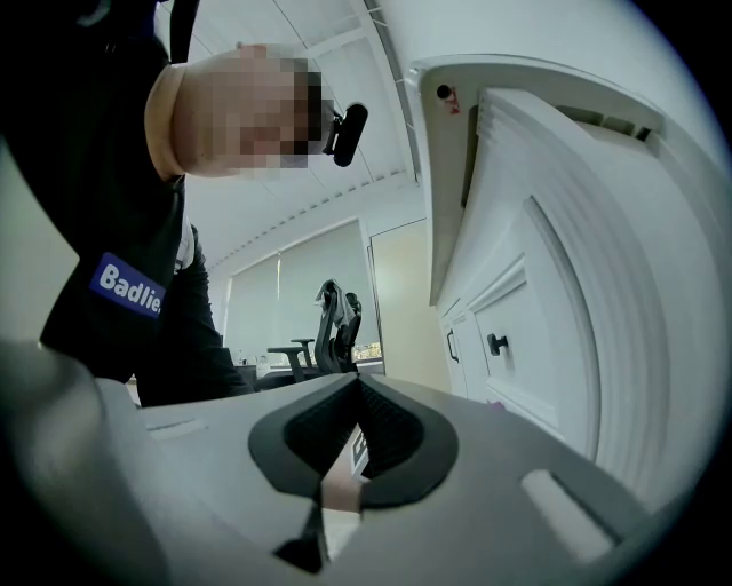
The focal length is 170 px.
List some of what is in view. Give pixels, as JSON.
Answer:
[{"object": "cabinet", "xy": [539, 298]}]

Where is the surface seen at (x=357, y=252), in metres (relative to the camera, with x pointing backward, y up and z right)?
(-2.641, 0.576, -0.117)

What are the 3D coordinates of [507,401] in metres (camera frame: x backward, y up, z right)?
(-0.175, -0.156, 0.199)

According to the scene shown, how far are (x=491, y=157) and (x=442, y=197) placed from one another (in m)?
0.094

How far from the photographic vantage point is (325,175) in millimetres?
2253

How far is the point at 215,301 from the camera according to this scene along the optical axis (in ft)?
11.511

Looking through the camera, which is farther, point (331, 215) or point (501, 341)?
point (331, 215)

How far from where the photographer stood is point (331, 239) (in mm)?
2871

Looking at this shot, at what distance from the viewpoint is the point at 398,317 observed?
1.426 m

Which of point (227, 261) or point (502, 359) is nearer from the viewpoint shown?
point (502, 359)

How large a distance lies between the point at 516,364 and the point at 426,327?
1199 mm

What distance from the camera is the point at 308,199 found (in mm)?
2620

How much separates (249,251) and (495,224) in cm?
426.0

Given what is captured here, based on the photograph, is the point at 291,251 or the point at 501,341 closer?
the point at 501,341

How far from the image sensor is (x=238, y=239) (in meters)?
3.093

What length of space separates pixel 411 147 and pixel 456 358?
8.153 ft

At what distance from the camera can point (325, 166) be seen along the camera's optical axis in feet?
6.910

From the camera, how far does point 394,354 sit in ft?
4.303
